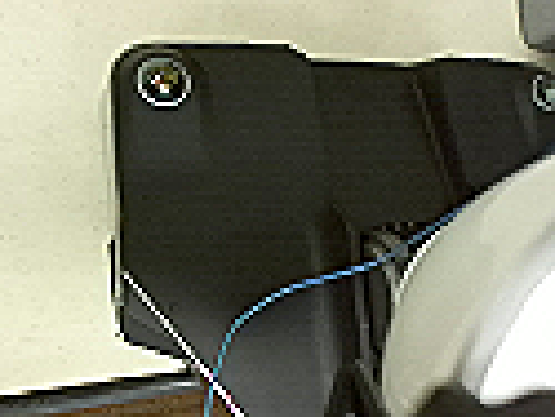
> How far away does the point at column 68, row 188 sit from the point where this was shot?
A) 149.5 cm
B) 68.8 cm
B
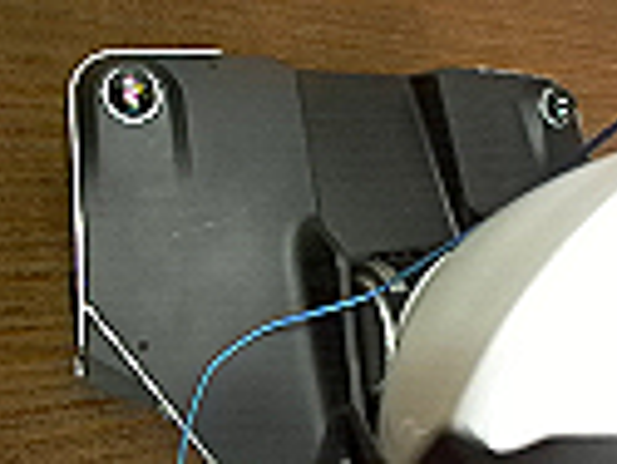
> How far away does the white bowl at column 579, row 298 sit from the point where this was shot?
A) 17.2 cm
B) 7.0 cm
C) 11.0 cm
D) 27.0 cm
C
